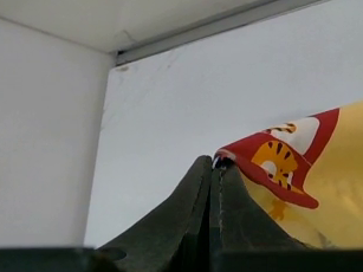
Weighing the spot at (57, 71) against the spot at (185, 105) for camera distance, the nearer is the spot at (185, 105).
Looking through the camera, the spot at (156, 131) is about 809mm away.
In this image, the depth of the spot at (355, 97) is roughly 522mm.
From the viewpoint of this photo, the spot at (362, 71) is 521mm away.
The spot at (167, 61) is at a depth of 826mm.
